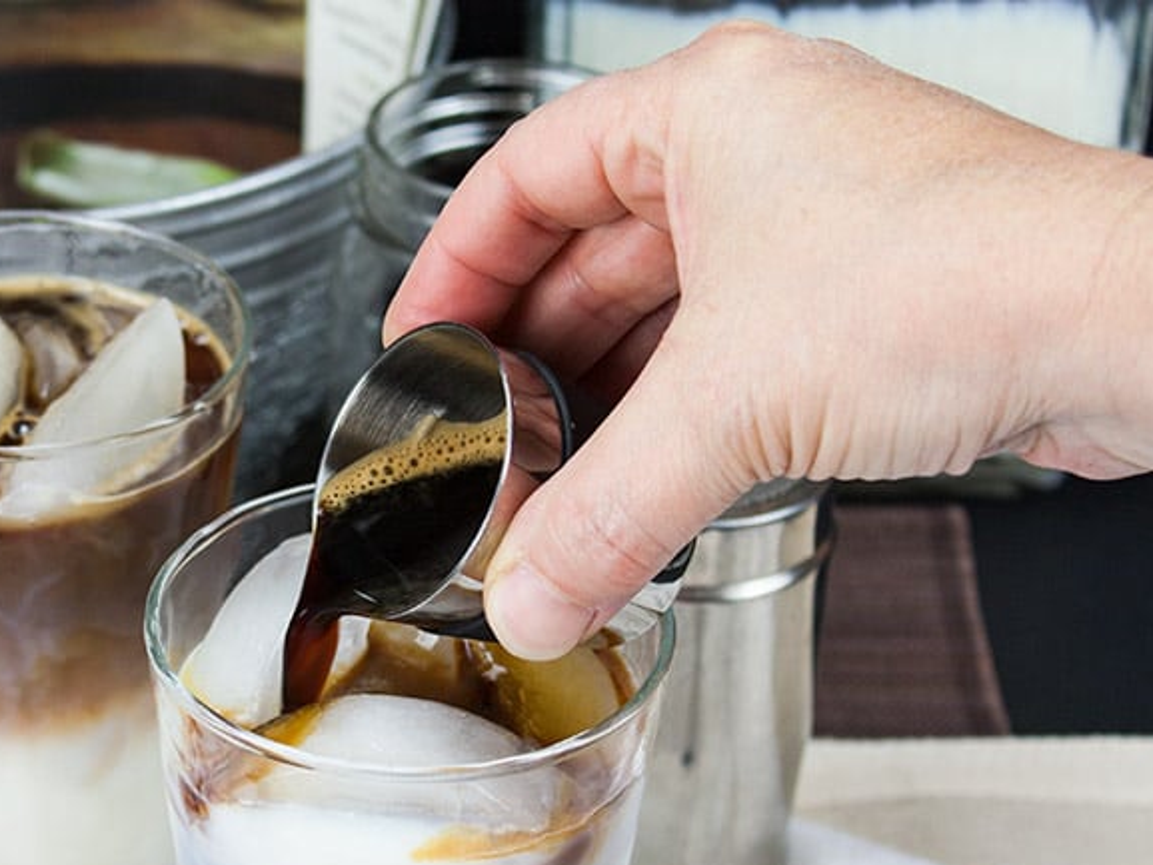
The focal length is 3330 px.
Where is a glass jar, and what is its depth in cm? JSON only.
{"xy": [420, 182], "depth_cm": 72.6}
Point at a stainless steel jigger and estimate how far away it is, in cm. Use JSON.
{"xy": [458, 516], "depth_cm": 55.5}
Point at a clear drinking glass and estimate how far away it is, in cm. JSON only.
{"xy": [14, 610], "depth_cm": 62.6}
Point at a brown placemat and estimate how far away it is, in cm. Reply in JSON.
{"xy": [858, 664], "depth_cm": 79.5}
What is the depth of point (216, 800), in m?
0.558
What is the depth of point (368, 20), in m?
0.782
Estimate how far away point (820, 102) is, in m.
0.530
